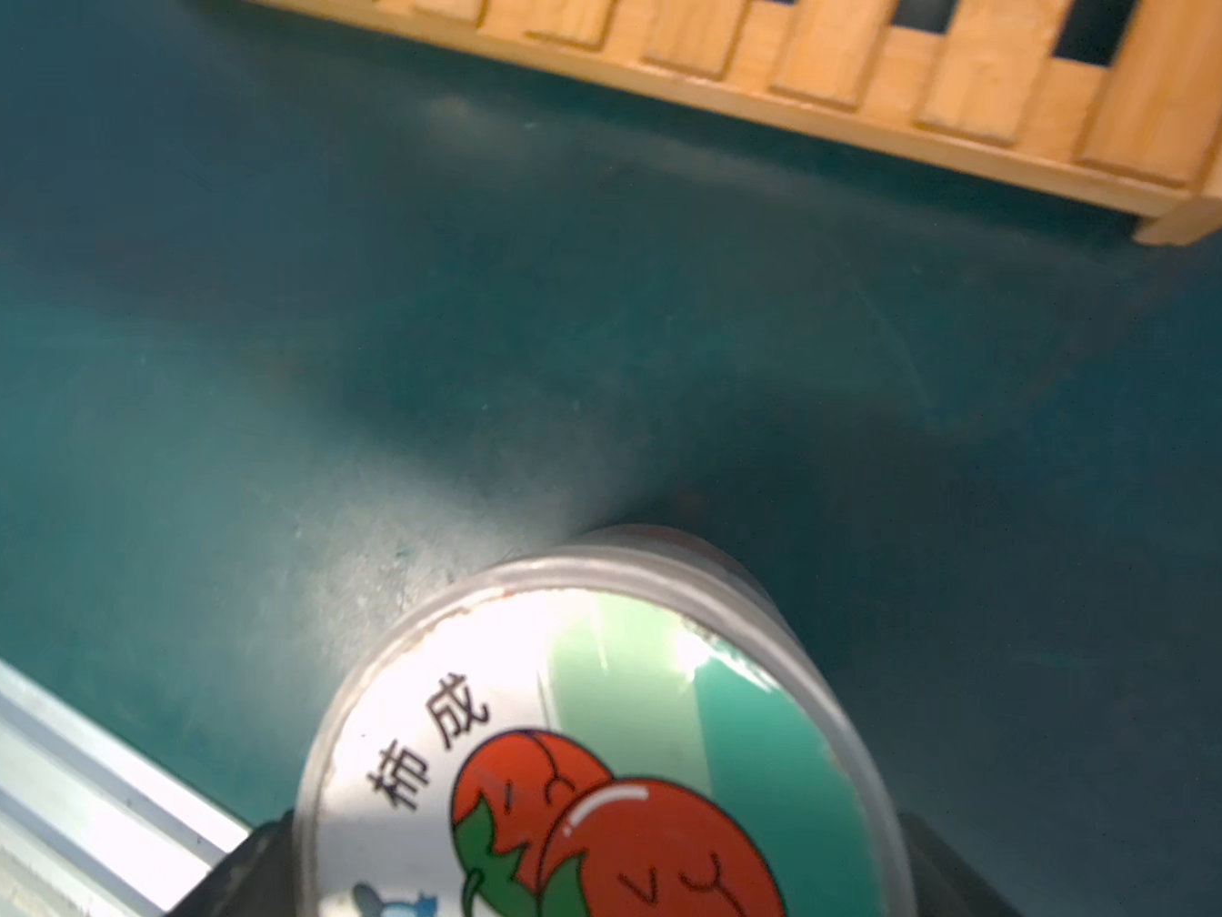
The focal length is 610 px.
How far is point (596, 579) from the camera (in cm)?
8.1
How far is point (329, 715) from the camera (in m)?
0.090
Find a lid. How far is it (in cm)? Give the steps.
Position in the image: (605, 896)
Edges: (299, 826), (896, 826)
Size in the image = 896 - 299 = 597 px
True size ≈ 8.1 cm
Distance from the camera = focal length * true size / size in the image = 610 * 8.1 / 597 = 8.3 cm
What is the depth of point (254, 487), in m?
0.195
